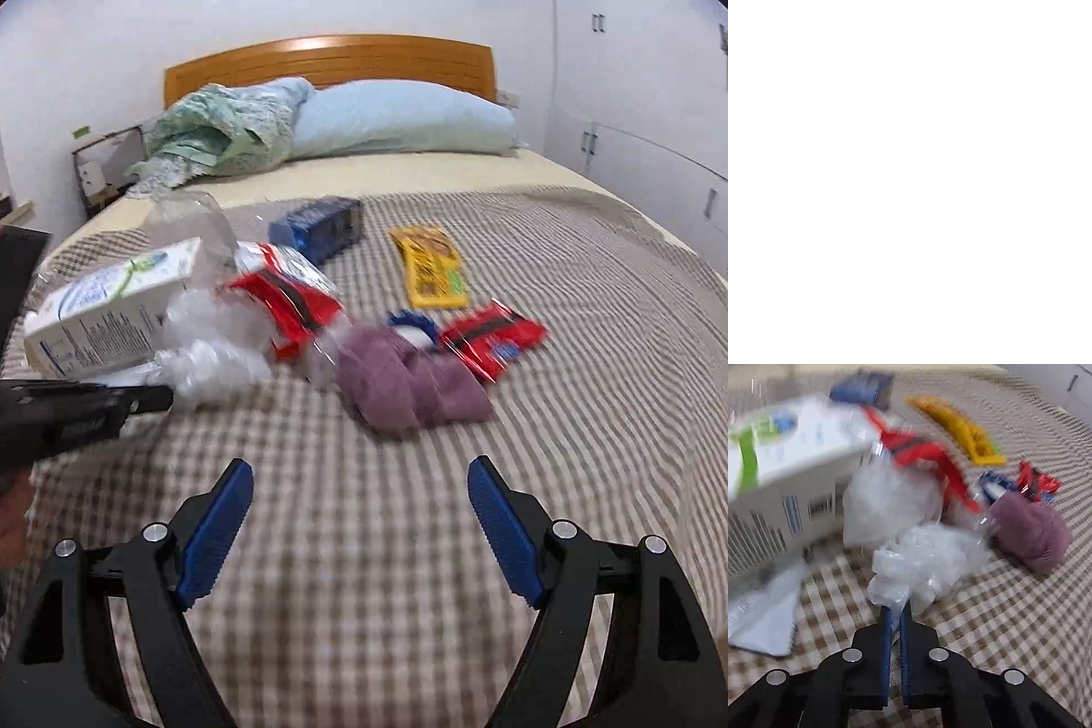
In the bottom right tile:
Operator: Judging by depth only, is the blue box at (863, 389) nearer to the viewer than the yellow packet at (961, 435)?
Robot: yes
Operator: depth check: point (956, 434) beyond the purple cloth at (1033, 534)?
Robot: yes
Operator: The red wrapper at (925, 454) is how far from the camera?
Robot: Roughly 15.7 cm from the viewpoint.
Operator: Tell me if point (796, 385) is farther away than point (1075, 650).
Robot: yes
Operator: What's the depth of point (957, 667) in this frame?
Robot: Point (957, 667) sits about 7.6 cm away.
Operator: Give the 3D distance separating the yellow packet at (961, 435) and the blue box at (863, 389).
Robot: It's about 14.5 cm.
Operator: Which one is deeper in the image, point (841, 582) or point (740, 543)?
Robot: Point (841, 582), I'd say.
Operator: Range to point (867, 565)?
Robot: The camera is 16.6 cm from point (867, 565).
